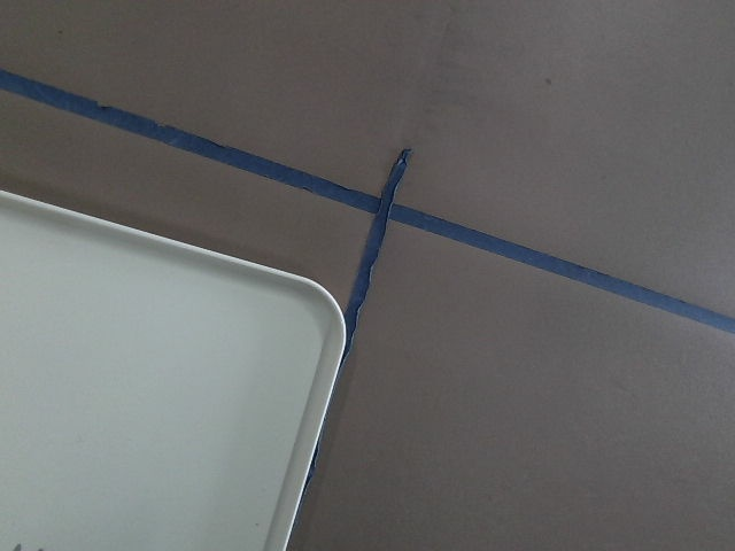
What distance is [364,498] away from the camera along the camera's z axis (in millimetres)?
327

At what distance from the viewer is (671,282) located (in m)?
0.364

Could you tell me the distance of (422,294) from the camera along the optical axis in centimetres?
32.9

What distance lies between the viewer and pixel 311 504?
1.050 feet

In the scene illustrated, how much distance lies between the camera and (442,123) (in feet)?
1.074

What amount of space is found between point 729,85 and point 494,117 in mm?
178

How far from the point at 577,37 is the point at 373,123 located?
14.7 centimetres

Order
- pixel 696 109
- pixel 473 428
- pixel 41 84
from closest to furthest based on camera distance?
pixel 41 84, pixel 473 428, pixel 696 109

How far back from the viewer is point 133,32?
291mm

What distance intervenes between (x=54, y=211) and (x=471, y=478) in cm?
28.8

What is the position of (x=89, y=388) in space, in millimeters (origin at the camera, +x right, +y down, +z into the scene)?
(-153, 60, 292)

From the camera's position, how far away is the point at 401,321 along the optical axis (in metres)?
0.327

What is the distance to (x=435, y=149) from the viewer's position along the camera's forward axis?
327 mm

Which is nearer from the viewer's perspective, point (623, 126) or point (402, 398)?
point (402, 398)

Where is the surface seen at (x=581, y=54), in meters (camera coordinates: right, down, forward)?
(0.138, -0.145, 0.344)

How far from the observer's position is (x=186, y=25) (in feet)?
0.973

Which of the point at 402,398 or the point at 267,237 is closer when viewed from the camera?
the point at 267,237

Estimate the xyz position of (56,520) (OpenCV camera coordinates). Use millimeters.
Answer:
(-170, 132, 290)

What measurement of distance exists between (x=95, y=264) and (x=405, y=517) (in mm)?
236

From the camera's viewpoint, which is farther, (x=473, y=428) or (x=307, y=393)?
(x=473, y=428)

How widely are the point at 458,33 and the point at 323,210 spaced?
13.8 centimetres

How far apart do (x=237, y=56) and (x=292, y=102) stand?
3.9 centimetres

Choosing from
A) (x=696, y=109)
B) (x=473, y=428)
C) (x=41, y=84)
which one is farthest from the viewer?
(x=696, y=109)
